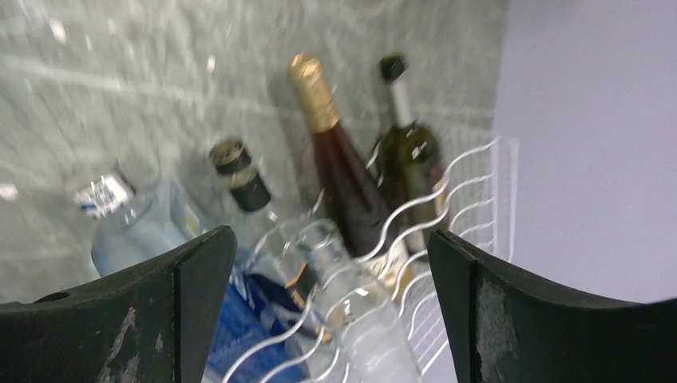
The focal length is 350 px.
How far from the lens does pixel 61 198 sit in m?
0.240

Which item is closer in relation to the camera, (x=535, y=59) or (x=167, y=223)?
(x=167, y=223)

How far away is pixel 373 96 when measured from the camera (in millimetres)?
405

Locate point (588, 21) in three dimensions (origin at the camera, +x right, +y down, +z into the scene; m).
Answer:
(0.337, -0.232, 0.473)

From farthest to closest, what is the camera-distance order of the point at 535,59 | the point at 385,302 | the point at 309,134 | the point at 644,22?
the point at 535,59, the point at 644,22, the point at 309,134, the point at 385,302

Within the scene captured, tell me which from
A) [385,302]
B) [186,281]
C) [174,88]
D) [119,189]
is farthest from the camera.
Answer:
[385,302]

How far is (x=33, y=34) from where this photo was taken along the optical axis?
0.670 ft

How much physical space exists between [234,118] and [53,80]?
0.404 feet

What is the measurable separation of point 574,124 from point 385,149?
13.42 inches

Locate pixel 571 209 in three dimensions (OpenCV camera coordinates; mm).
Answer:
(382, 33, 581)

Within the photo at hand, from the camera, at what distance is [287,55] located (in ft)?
1.039

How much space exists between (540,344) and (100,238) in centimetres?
24.1

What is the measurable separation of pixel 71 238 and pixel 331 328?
207 millimetres

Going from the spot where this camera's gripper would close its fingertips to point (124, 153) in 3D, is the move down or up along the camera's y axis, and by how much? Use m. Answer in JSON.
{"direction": "up", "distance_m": 0.046}

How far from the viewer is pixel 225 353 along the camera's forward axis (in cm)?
28.6

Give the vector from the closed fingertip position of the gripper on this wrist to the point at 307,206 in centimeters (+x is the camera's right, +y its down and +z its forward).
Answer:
(-3.7, 0.0, 24.7)

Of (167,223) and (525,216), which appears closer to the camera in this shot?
(167,223)

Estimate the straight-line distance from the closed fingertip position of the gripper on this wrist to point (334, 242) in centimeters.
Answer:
8.9

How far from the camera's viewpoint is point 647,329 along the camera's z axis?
4.5 centimetres

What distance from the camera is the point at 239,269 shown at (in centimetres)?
31.0

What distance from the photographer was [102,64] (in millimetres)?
230

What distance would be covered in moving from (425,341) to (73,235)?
56.5cm

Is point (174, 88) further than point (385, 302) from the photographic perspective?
No

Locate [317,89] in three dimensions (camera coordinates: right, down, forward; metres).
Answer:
(-0.024, -0.087, 0.300)

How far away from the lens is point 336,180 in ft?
1.151

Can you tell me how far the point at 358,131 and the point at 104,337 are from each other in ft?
1.184

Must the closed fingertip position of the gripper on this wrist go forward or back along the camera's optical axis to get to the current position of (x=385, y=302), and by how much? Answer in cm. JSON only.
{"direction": "forward", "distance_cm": 14.1}
